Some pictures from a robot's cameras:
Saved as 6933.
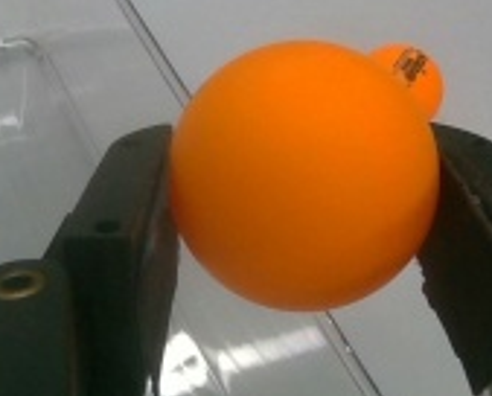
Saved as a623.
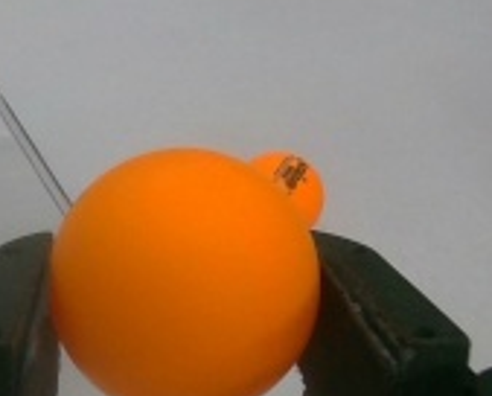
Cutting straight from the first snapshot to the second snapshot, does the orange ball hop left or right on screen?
left

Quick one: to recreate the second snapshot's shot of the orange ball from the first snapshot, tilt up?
yes

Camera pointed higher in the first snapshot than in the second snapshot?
no

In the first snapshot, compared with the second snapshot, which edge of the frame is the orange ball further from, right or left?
left

